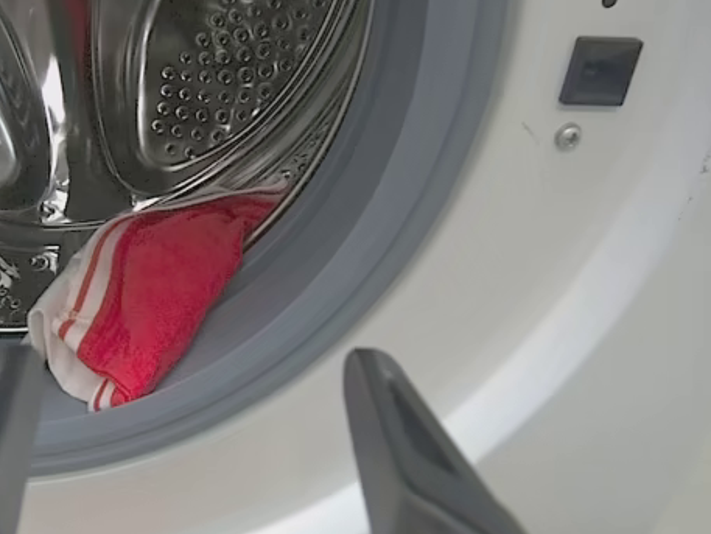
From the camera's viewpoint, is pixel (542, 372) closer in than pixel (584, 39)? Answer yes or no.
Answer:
No.
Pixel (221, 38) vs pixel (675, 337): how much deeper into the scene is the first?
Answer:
Roughly 245 mm.
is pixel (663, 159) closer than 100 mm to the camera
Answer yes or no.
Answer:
No.
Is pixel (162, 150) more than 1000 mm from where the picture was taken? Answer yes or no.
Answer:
No.
